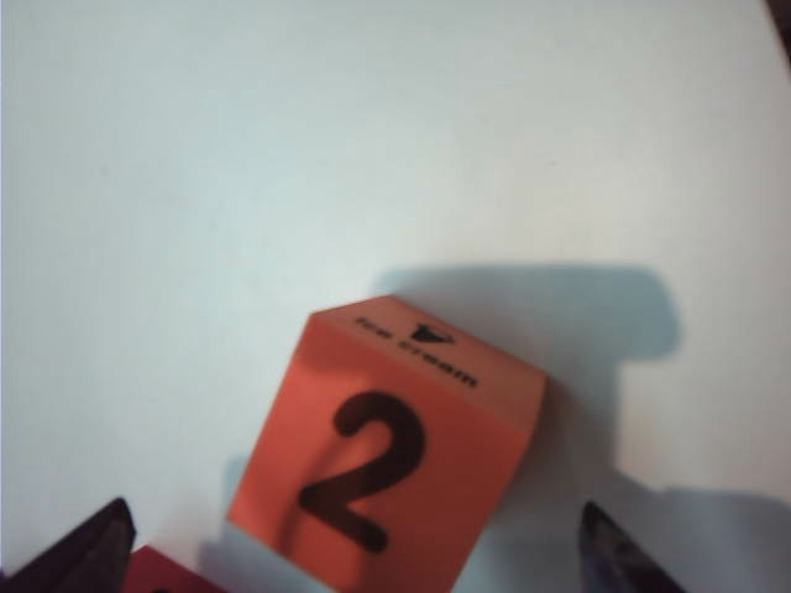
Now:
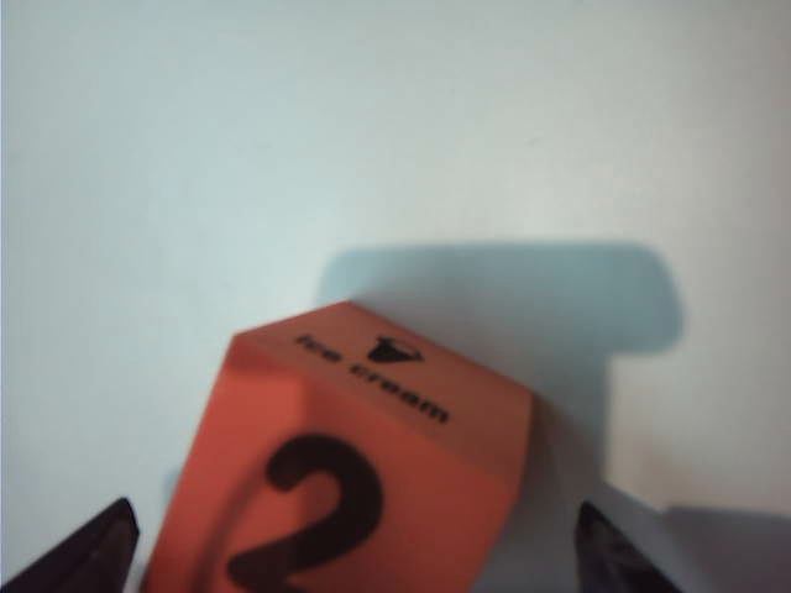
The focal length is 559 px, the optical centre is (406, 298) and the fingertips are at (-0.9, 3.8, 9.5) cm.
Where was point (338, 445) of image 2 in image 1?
[390, 398]
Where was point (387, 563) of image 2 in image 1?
[426, 491]
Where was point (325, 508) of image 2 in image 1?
[380, 448]
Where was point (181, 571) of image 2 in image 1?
[263, 502]
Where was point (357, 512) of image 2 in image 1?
[404, 451]
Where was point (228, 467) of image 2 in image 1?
[306, 415]
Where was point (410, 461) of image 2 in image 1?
[448, 413]
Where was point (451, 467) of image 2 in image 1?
[480, 418]
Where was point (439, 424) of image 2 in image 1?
[469, 388]
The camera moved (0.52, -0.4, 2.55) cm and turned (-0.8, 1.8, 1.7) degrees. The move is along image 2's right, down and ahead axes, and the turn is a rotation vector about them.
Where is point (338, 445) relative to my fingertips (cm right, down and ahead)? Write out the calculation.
Same point in image 1: (390, 398)
Lens distortion: small
Corrected for the turn = (390, 398) rotated by (0.8, -1.8, -1.7) degrees = (375, 391)
Parallax in y = 391 - 445 = -54 px
Pixels from centre = 391 - 298 = 93 px
Depth = (focal length * move down - pixels from centre * move ahead) / parallax = (559 * (-0.4) - 93 * 2.55) / (-54) = (-223.6 - 237.15) / (-54) = -460.75 / (-54) = 8.5 cm
Right of the camera = (x - centre x) * depth / focal length = (338 - 406) * 8.5 / 559 = -1.0 cm
Down from the camera = (y - centre y) * depth / focal length = (445 - 298) * 8.5 / 559 = 2.2 cm
Offset = (right, down, depth) - fingertips = (-1.0, 2.2, 8.5) - (-0.9, 3.8, 9.5) = (-0.1, -1.6, -1.0) cm
Between the fingers? no
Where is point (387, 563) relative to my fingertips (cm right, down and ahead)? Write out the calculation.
Same point in image 1: (426, 491)
Lens distortion: small
Corrected for the turn = (426, 491) rotated by (0.8, -1.8, -1.7) degrees = (414, 482)
Parallax in y = 482 - 563 = -81 px
Pixels from centre = 482 - 298 = 184 px
Depth = (focal length * move down - pixels from centre * move ahead) / parallax = (559 * (-0.4) - 184 * 2.55) / (-81) = (-223.6 - 469.2) / (-81) = -692.8 / (-81) = 8.6 cm
Right of the camera = (x - centre x) * depth / focal length = (387 - 406) * 8.6 / 559 = -0.3 cm
Down from the camera = (y - centre y) * depth / focal length = (563 - 298) * 8.6 / 559 = 4.1 cm
Offset = (right, down, depth) - fingertips = (-0.3, 4.1, 8.6) - (-0.9, 3.8, 9.5) = (0.6, 0.3, -0.9) cm
Between the fingers? yes
